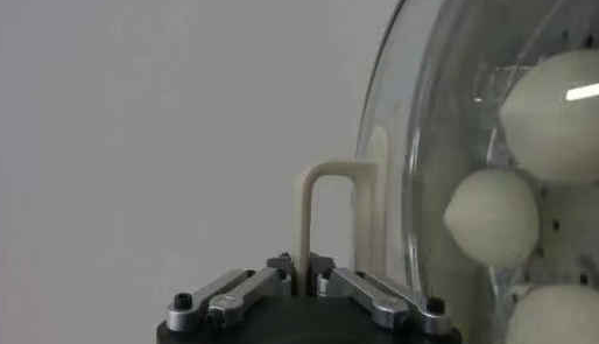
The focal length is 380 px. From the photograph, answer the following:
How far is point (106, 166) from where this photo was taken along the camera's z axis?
493mm

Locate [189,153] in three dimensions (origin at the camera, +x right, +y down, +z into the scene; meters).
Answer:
(-0.146, -0.025, 0.502)

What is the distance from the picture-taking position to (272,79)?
0.50 m

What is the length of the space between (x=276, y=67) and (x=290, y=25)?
0.06 m

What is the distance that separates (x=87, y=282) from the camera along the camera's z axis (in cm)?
50.0

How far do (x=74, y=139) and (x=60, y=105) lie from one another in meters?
0.05

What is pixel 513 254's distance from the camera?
26.5 centimetres

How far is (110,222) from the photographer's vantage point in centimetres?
50.0

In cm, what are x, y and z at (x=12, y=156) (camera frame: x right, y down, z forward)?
(-37.9, -2.0, 48.6)

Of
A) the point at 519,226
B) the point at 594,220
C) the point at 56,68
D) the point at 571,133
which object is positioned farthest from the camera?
the point at 56,68

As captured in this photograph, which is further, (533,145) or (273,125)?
(273,125)

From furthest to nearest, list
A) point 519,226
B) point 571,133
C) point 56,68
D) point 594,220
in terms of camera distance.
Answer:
1. point 56,68
2. point 519,226
3. point 594,220
4. point 571,133

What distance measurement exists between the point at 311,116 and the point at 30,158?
37.4cm

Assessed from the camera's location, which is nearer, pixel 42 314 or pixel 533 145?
pixel 533 145

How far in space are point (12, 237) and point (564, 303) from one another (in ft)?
1.96

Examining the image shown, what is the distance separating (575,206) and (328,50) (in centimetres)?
34.1

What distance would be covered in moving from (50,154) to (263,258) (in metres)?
0.31

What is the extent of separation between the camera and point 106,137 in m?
0.49

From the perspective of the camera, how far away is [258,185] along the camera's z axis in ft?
1.67

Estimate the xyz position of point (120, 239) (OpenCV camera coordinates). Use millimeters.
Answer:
(-239, 90, 502)

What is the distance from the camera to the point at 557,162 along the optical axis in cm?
21.2

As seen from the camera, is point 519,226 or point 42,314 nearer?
point 519,226

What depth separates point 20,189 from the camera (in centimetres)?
48.9
